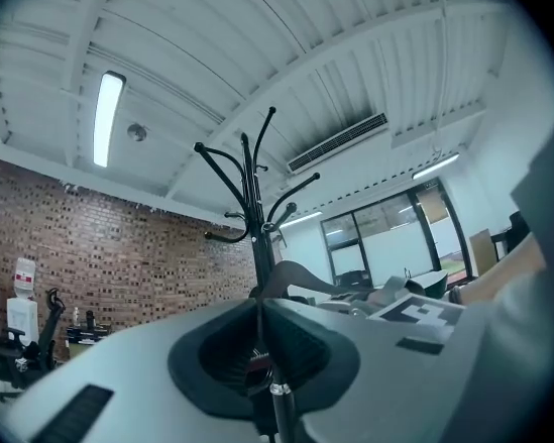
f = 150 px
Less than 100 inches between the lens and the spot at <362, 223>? No.
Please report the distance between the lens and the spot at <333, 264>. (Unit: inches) 258.0
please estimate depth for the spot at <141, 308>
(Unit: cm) 237.9
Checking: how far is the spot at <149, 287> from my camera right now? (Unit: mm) 2698
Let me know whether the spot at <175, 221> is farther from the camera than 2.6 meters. Yes.
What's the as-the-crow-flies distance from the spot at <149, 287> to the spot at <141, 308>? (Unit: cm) 52.2
